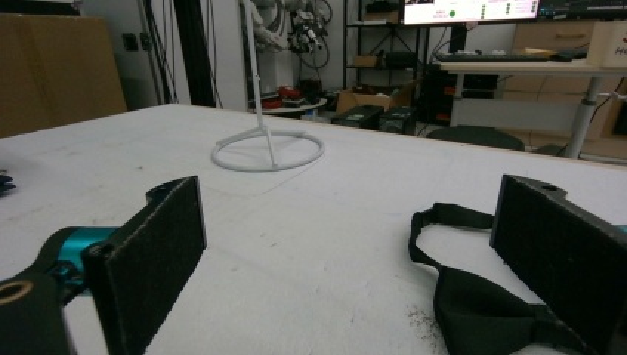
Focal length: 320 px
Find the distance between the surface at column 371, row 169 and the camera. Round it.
34cm
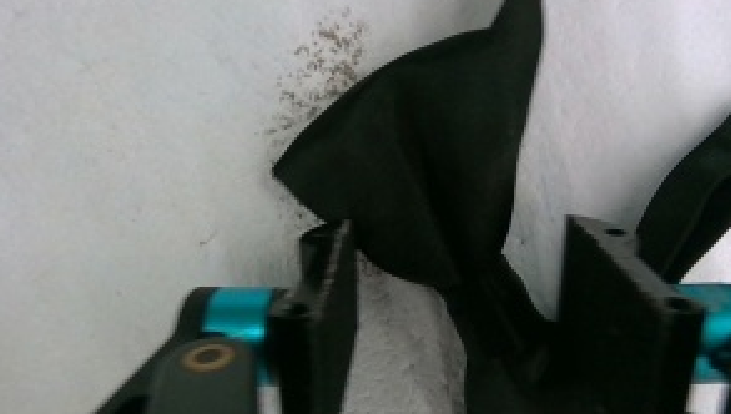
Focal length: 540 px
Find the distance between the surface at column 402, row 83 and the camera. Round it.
10cm
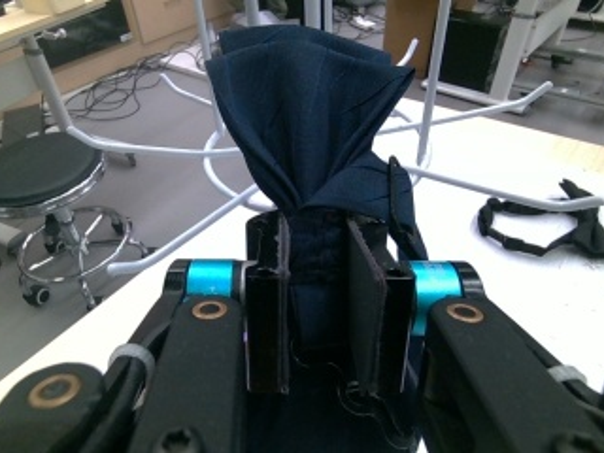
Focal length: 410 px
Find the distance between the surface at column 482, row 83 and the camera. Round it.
204cm
